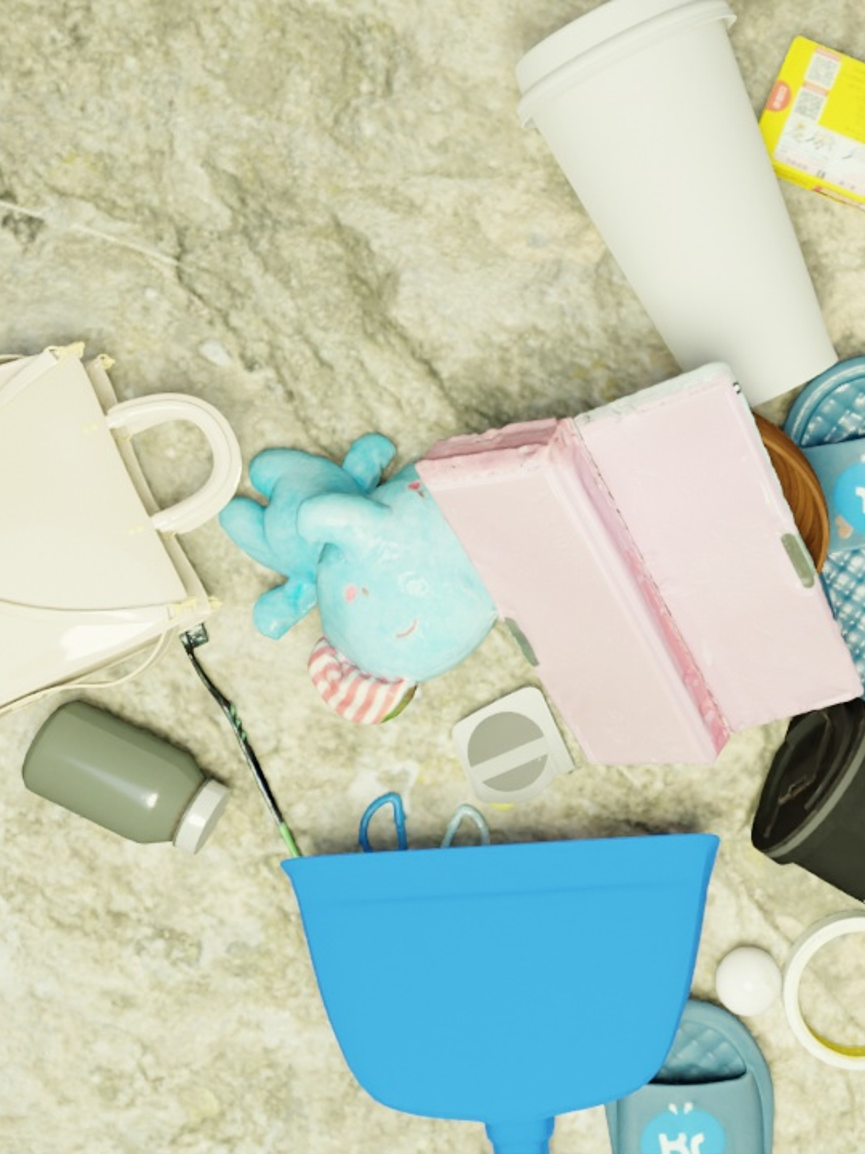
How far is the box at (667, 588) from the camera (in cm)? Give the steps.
Opposite edges: (574, 416), (713, 760)
Real size ≈ 19.9 cm
Apparent size = √((713 - 574)² + (760 - 416)²) = 371 px
Focal length ≈ 1470 px
Depth = focal length · real size / apparent size = 1470 · 19.9 / 371 = 78.8 cm
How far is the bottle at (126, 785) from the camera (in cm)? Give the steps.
Opposite edges: (36, 733), (217, 822)
Real size ≈ 11.8 cm
Apparent size = √((217 - 36)² + (822 - 733)²) = 202 px
Depth = focal length · real size / apparent size = 1470 · 11.8 / 202 = 85.9 cm
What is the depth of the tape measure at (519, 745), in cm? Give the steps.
Opposite edges: (489, 703), (535, 798)
Real size ≈ 6.4 cm
Apparent size = √((535 - 489)² + (798 - 703)²) = 106 px
Depth = focal length · real size / apparent size = 1470 · 6.4 / 106 = 88.8 cm
